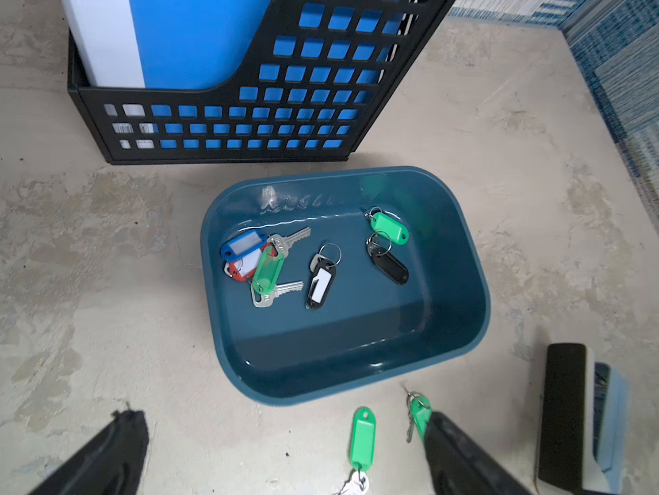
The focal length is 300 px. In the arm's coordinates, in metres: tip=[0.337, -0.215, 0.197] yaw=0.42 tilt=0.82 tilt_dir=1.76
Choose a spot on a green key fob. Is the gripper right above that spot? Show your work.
Green key fob: at (385, 226)
Where the gripper would land: (246, 394)
Offset right in the image ≈ 0.153 m
Offset up in the image ≈ 0.155 m
Image right, in the arm's axes = (cos(yaw), sin(yaw)) = (cos(0.42), sin(0.42)) = (0.913, 0.408)
Image up, in the arm's axes = (-sin(yaw), cos(yaw)) = (-0.408, 0.913)
Move = offset right × image right + offset up × image up = 0.153 × (0.913, 0.408) + 0.155 × (-0.408, 0.913) = (0.076, 0.204) m
New position = tip + move = (0.337, -0.215) + (0.076, 0.204) = (0.413, -0.011) m
Length of the move = √(0.076² + 0.204²) = 0.218 m
Lined up (within 0.02 m)? 0.218 ≥ 0.02, so no
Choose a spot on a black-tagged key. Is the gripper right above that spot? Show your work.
Black-tagged key: at (382, 257)
Where the gripper would land: (246, 394)
Offset right in the image ≈ 0.148 m
Offset up in the image ≈ 0.120 m
Image right, in the arm's axes = (cos(yaw), sin(yaw)) = (cos(0.42), sin(0.42)) = (0.913, 0.408)
Image up, in the arm's axes = (-sin(yaw), cos(yaw)) = (-0.408, 0.913)
Move = offset right × image right + offset up × image up = 0.148 × (0.913, 0.408) + 0.120 × (-0.408, 0.913) = (0.086, 0.170) m
New position = tip + move = (0.337, -0.215) + (0.086, 0.170) = (0.423, -0.045) m
Length of the move = √(0.086² + 0.170²) = 0.191 m
Lined up (within 0.02 m)? 0.191 ≥ 0.02, so no
